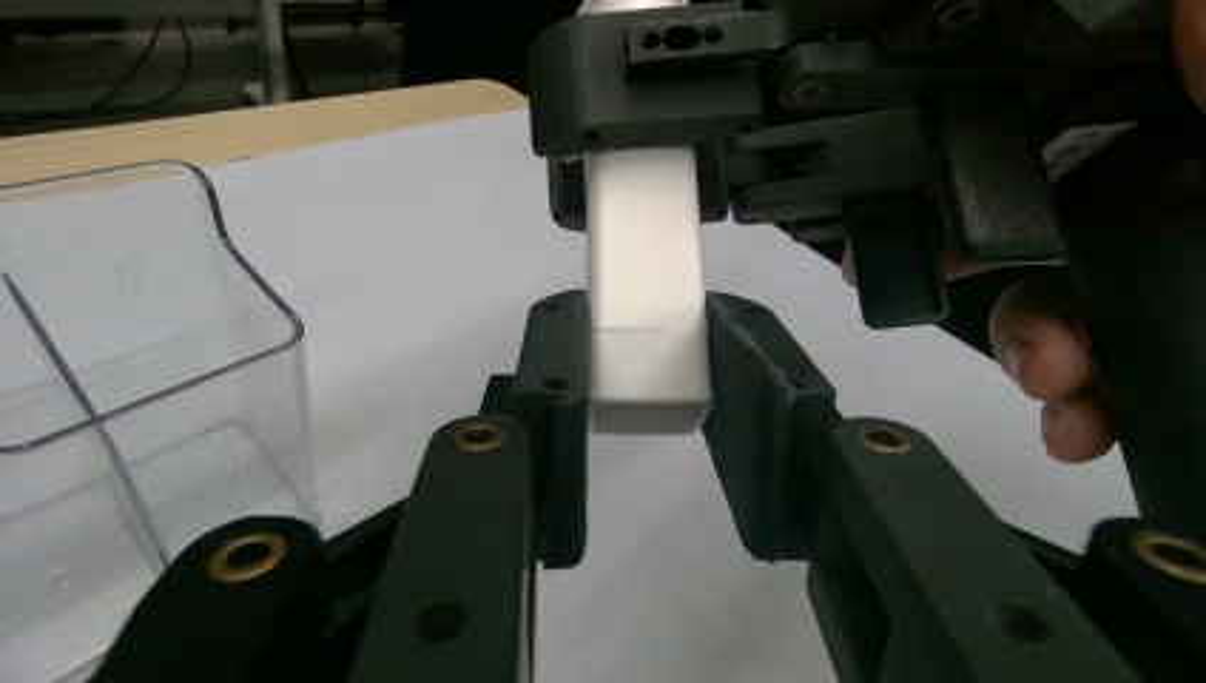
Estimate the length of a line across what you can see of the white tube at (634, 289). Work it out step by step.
True size ~ 1.8 cm
Opposite edges: (590, 291), (704, 288)
Apparent size = sqrt((704 - 590)**2 + (291 - 288)**2) = 114 px
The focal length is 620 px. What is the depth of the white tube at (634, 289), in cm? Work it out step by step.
Depth = focal length * true size / apparent size = 620 * 1.8 / 114 = 9.8 cm
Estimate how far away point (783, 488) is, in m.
0.078
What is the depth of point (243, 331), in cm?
16.9
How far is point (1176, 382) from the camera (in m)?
0.112
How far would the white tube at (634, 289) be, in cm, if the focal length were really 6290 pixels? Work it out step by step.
Depth = focal length * true size / apparent size = 6290 * 1.8 / 114 = 99.3 cm
